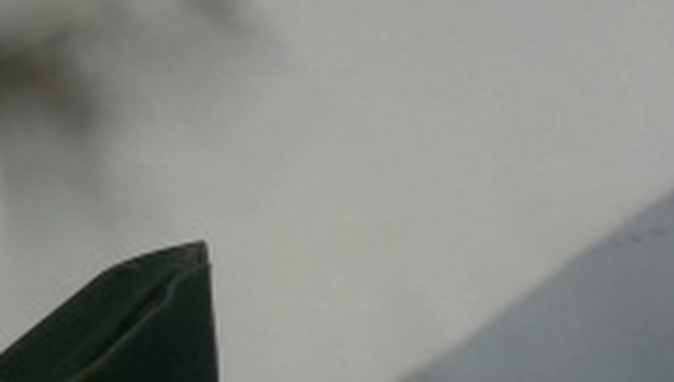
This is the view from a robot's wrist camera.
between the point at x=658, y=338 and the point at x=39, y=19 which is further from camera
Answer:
the point at x=39, y=19
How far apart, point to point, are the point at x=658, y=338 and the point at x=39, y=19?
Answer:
approx. 13.5 inches
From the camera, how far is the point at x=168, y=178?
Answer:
approx. 11.7 inches
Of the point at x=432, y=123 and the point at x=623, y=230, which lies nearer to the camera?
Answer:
the point at x=623, y=230
